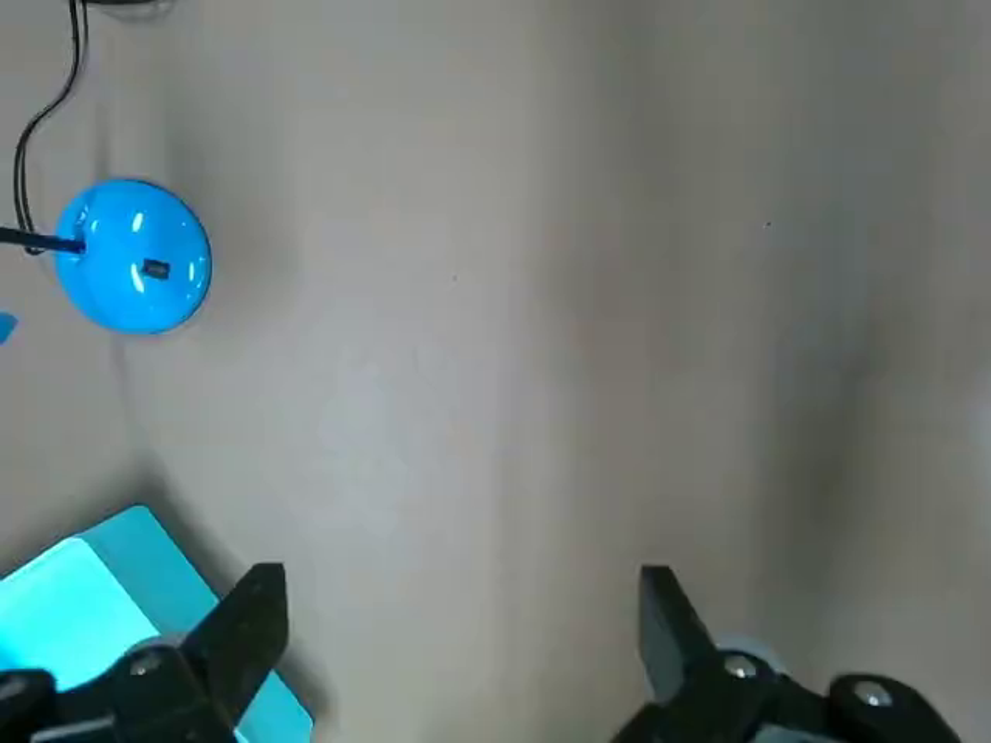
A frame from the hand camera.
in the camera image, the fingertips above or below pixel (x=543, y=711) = above
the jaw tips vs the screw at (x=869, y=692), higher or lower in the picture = higher
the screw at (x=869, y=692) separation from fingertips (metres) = 0.093
